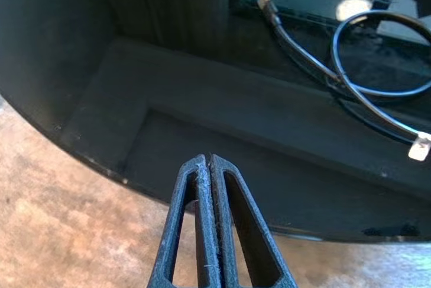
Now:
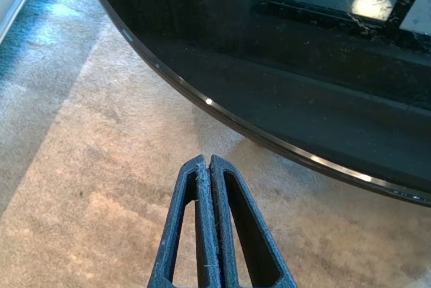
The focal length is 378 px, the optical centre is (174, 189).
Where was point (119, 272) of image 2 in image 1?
[38, 276]
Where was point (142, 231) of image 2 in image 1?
[62, 237]
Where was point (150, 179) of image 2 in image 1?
[73, 187]
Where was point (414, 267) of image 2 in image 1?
[316, 274]
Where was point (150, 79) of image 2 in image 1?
hidden
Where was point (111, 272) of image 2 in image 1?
[31, 276]
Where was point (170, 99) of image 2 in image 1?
hidden
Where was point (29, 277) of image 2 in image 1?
out of view
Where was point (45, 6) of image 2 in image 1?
out of view
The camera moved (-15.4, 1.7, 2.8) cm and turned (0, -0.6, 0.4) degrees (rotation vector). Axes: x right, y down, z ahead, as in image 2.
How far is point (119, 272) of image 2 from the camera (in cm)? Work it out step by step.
In image 1: (38, 276)
Lens distortion: small
With the camera's turn undone = (38, 276) rotated by (0, 0.6, -0.4) degrees = (43, 277)
Parallax in x = 43 − 119 = -76 px
Pixels from centre = 43 − 174 = -131 px
Depth = (focal length × move right − pixels from centre × move ahead) / parallax = (378 × (-15.4) − (-131) × 2.8) / (-76) = (-5821.2 − (-366.8)) / (-76) = -5454.4 / (-76) = 71.8 cm
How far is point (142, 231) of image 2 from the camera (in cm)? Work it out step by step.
In image 1: (62, 237)
Lens distortion: small
With the camera's turn undone = (62, 237) rotated by (0, 0.6, -0.4) degrees = (67, 238)
Parallax in x = 67 − 142 = -75 px
Pixels from centre = 67 − 174 = -107 px
Depth = (focal length × move right − pixels from centre × move ahead) / parallax = (378 × (-15.4) − (-107) × 2.8) / (-75) = (-5821.2 − (-299.6)) / (-75) = -5521.6 / (-75) = 73.6 cm
